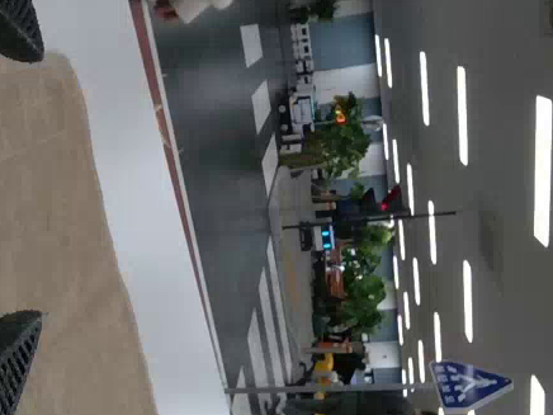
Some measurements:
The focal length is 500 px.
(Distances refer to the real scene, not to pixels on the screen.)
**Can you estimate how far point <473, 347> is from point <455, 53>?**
4.13m.

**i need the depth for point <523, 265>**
5.11m.

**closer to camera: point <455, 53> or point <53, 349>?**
Point <53, 349>.

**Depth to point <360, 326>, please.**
9.69m.

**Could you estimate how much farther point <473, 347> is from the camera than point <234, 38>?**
1.57m.

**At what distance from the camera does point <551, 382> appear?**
4.73m.

